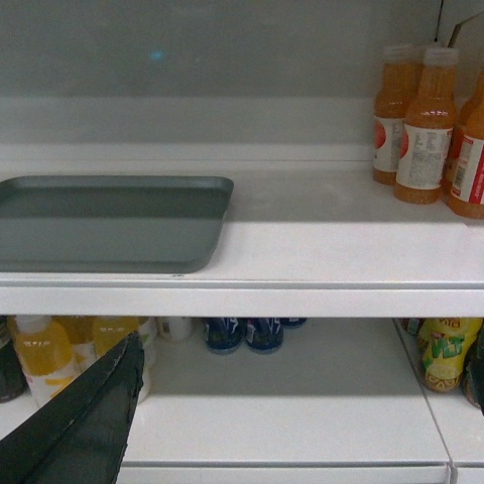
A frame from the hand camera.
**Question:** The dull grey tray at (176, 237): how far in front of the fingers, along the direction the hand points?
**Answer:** About 33.3 centimetres.

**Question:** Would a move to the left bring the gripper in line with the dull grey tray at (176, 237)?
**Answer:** Yes.

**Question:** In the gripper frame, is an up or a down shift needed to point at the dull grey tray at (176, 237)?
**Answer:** Down.

